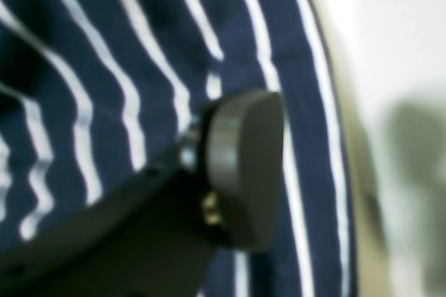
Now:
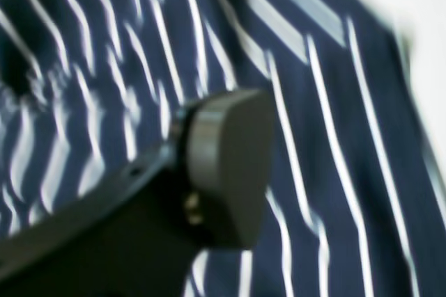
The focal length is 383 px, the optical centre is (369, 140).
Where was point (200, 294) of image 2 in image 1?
out of view
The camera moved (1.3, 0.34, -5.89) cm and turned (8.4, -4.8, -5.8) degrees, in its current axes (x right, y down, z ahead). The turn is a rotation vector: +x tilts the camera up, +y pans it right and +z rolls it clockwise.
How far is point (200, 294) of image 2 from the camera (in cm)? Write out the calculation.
In image 1: out of view, so can't triangulate
Depth by eye ≈ 25.4 cm
